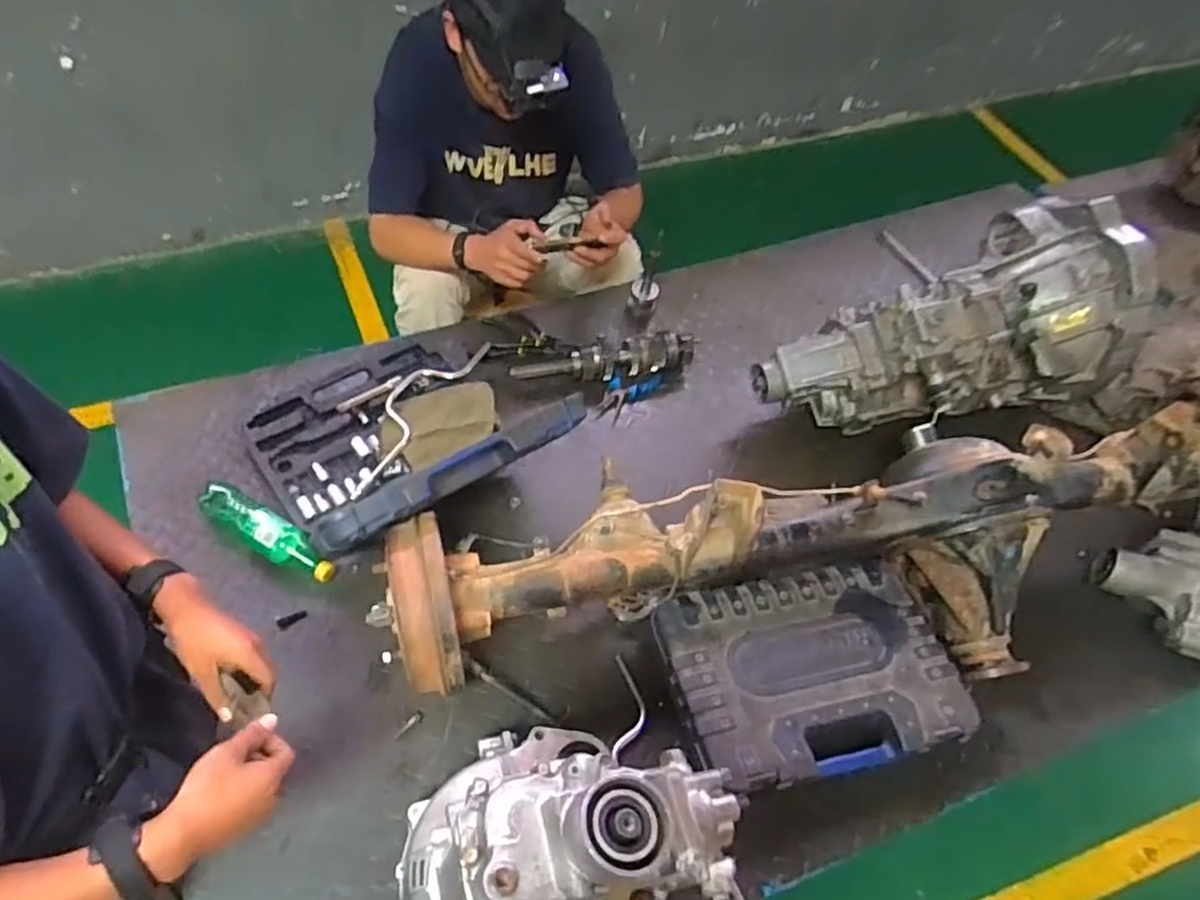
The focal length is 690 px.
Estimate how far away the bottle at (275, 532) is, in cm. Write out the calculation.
Edge pixels: (201, 493), (334, 576)
Physical span ≈ 23.9 cm
Span in pixels = √((334 − 201)² + (576 − 493)²) = 157 px
Depth = focal length × physical span ÷ span in pixels = 690 × 23.9 ÷ 157 = 105.0 cm
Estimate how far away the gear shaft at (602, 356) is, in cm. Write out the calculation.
Edge pixels: (509, 375), (694, 348)
Physical span ≈ 34.3 cm
Span in pixels = √((694 − 509)² + (375 − 348)²) = 187 px
Depth = focal length × physical span ÷ span in pixels = 690 × 34.3 ÷ 187 = 126.6 cm
